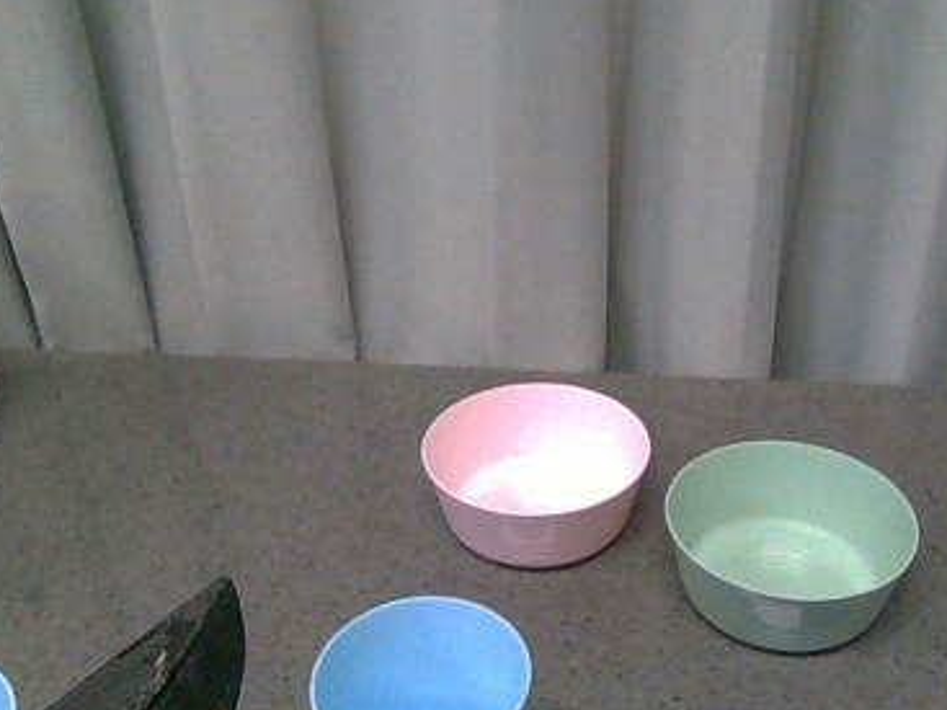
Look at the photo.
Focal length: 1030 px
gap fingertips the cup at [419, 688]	32.7 cm
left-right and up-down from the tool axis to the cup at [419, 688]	left 6.5 cm; down 24.0 cm
